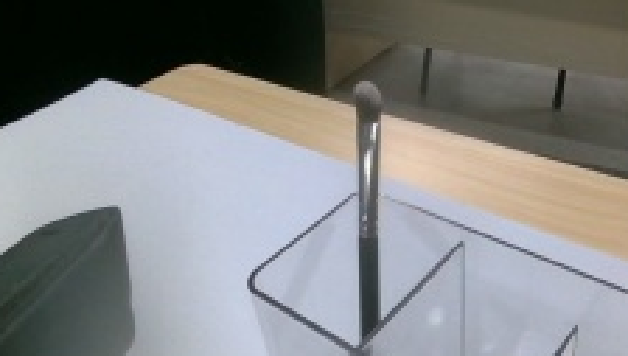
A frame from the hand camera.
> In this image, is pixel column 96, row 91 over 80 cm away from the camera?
no
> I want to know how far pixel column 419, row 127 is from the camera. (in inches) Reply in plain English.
Pixel column 419, row 127 has a depth from the camera of 19 in.
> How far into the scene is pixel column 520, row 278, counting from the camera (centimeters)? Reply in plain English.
From the lens, pixel column 520, row 278 is about 19 cm away.
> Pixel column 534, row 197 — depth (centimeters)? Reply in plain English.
From where the picture was taken, pixel column 534, row 197 is about 40 cm away.
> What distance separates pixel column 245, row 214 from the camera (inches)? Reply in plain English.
From the viewpoint of this photo, pixel column 245, row 214 is 15 in away.
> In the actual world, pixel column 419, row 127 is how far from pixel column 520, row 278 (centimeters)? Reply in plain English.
The distance of pixel column 419, row 127 from pixel column 520, row 278 is about 31 cm.
